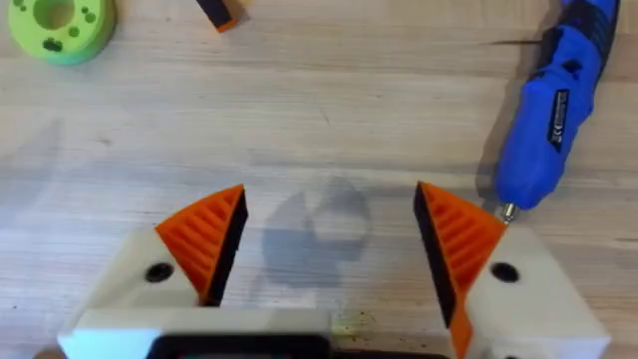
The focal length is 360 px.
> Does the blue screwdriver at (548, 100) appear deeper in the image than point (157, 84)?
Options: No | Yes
No
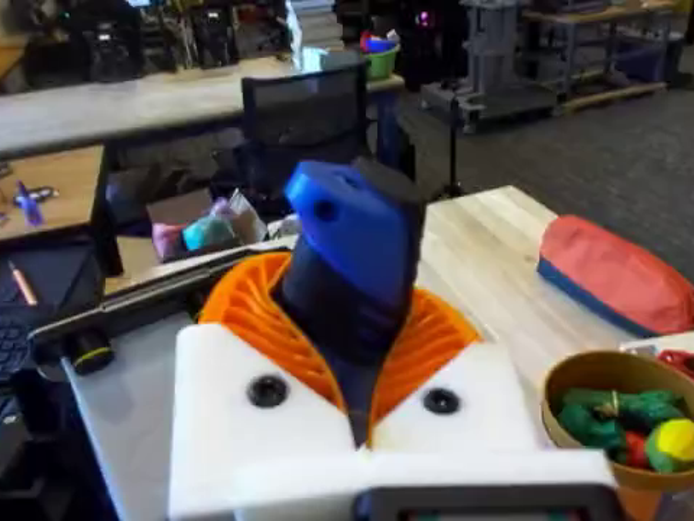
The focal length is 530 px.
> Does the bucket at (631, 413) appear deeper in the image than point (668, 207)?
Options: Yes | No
No
